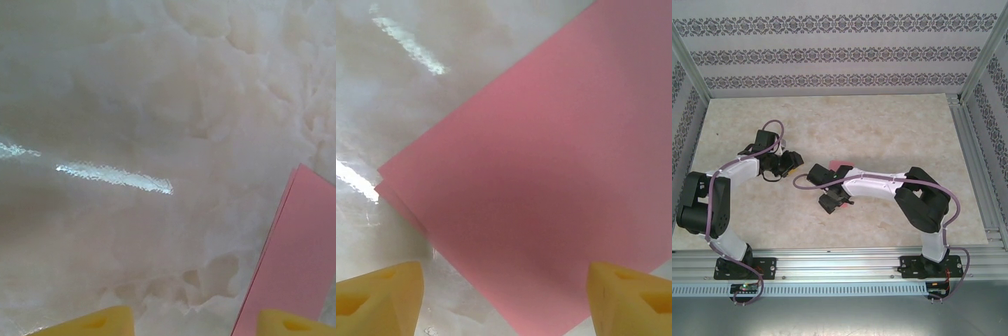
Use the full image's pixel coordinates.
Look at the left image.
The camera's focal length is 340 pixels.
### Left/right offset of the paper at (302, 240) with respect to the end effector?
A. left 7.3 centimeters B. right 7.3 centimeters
B.

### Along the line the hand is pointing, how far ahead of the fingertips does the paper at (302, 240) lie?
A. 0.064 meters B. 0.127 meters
B.

